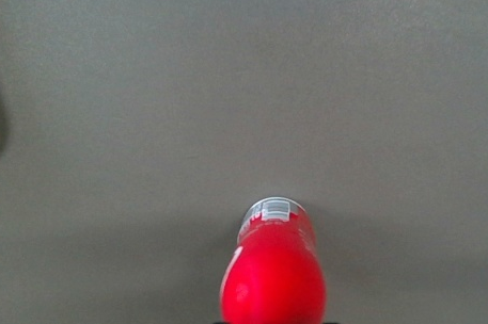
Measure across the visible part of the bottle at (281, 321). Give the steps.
True size ≈ 3.7 cm
Edge pixels: (225, 321), (320, 321)
Size in the image = 320 - 225 = 95 px
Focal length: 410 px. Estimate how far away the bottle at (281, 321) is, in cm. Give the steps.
Distance = focal length × true size / size in the image = 410 × 3.7 / 95 = 16.0 cm
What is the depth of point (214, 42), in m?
0.272
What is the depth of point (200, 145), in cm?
28.8
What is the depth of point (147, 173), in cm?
29.3
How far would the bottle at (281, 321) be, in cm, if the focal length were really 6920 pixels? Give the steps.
Distance = focal length × true size / size in the image = 6920 × 3.7 / 95 = 269.5 cm
